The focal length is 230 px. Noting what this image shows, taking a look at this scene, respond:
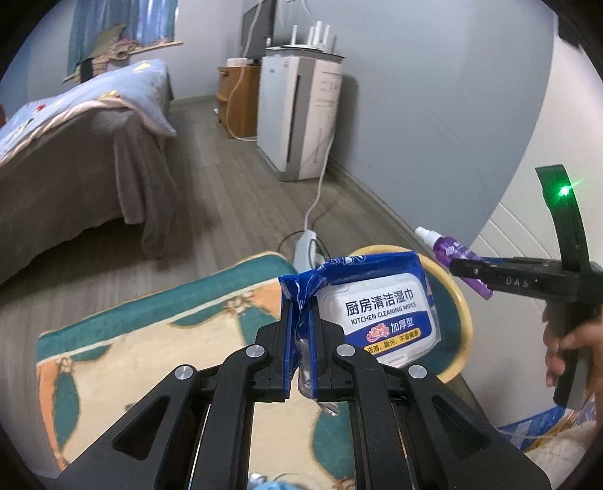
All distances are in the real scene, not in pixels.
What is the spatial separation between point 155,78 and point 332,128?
2.851 ft

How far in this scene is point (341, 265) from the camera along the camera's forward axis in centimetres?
14.5

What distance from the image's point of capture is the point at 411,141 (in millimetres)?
658

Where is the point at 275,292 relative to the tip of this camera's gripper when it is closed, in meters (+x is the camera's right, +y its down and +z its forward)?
(-0.039, 0.029, 0.208)

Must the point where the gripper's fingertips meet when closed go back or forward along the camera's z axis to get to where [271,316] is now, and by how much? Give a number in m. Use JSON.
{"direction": "forward", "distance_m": 0.182}

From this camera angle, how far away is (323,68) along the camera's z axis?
27.27 inches

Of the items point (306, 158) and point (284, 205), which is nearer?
point (284, 205)

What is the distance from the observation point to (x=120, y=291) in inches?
20.63

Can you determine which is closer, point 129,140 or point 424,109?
point 129,140

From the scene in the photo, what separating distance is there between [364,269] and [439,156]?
64.7cm

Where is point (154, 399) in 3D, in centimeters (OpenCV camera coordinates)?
(-4.4, 4.4, 4.7)

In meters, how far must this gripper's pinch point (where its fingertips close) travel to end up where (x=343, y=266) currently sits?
0.04

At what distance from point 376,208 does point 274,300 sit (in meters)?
0.70

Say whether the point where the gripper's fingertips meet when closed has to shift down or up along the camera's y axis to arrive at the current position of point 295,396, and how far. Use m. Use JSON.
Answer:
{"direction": "down", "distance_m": 0.143}

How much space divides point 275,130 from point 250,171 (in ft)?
0.81

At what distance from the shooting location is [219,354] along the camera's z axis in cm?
26.5

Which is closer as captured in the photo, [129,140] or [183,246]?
[129,140]

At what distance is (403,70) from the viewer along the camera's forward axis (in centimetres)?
55.9

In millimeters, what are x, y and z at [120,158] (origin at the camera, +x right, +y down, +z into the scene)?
(-453, -226, 415)

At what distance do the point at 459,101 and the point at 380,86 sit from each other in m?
0.34

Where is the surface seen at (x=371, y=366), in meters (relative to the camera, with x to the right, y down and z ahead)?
(0.023, 0.039, 0.067)

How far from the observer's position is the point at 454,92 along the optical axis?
17.44 inches

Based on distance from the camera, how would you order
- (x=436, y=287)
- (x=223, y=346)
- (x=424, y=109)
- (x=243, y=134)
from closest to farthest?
(x=223, y=346) < (x=436, y=287) < (x=424, y=109) < (x=243, y=134)

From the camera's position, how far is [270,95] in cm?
85.9

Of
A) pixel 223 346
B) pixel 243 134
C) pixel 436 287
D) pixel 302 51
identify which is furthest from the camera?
pixel 243 134

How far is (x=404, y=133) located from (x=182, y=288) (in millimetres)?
787

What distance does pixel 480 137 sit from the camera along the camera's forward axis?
436 mm
